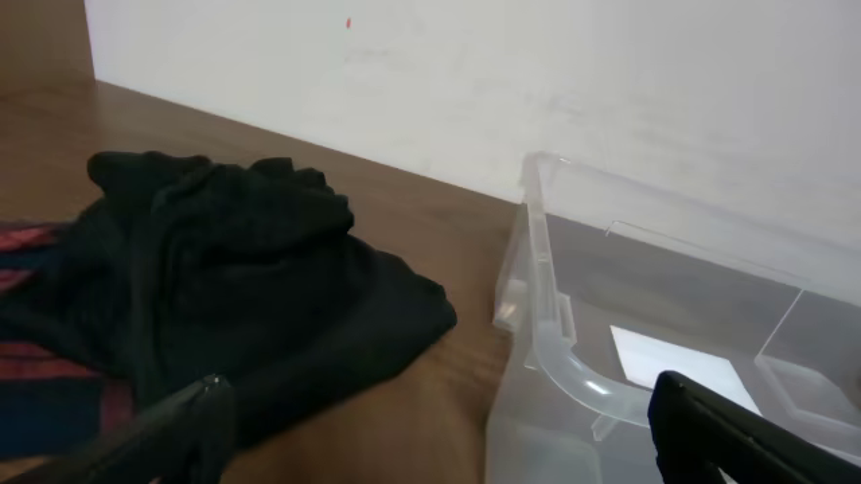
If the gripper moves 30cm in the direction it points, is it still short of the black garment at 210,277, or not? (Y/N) N
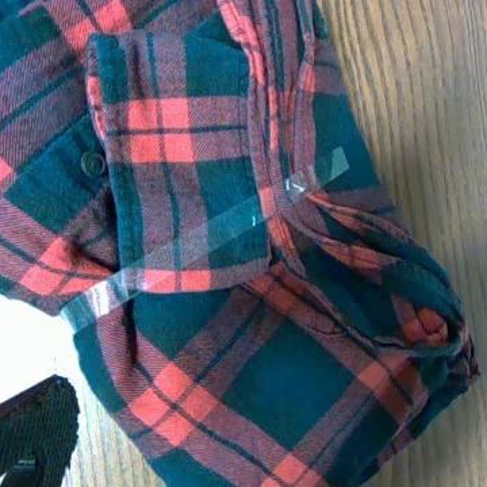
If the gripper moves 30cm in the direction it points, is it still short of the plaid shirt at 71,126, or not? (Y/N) N
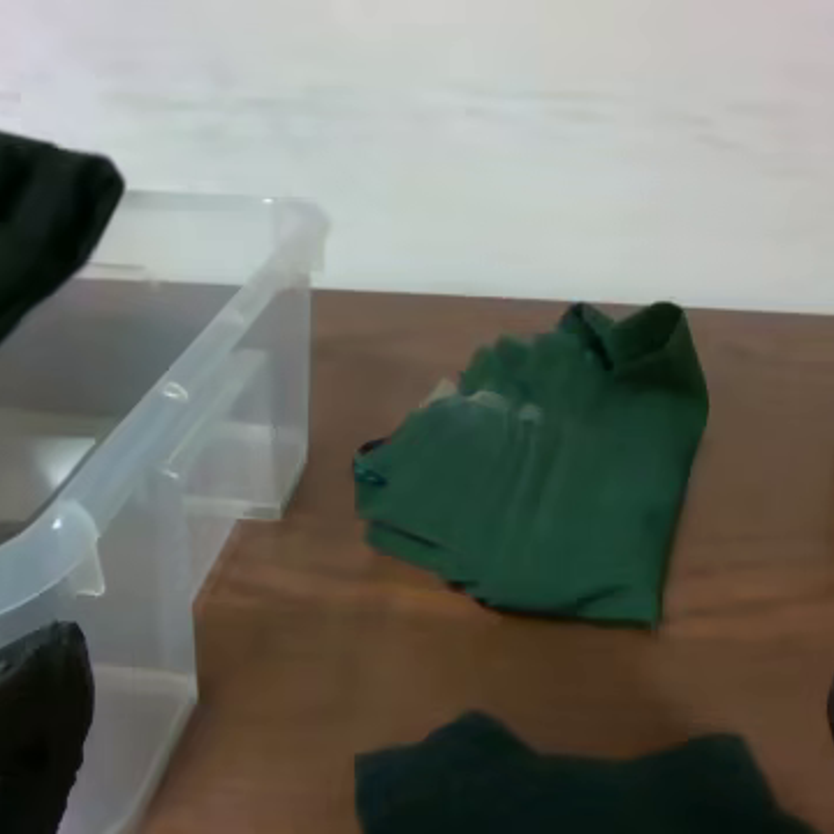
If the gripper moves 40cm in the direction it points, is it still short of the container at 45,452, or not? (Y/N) N
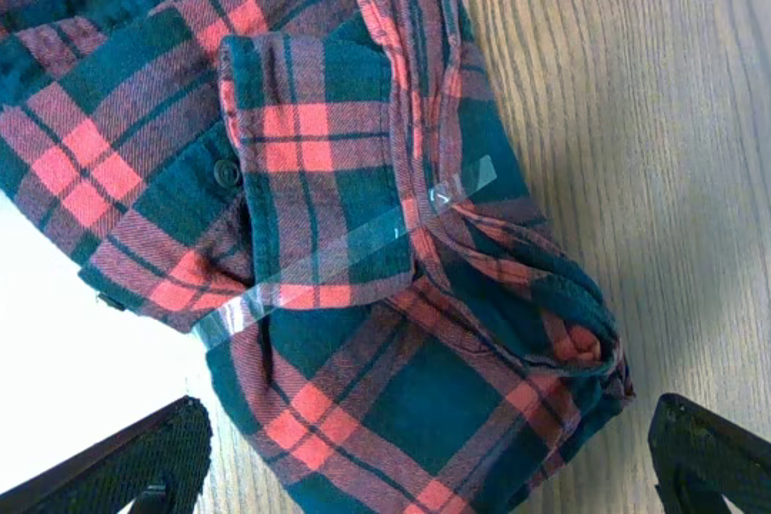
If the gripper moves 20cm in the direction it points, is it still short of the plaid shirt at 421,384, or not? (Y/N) N
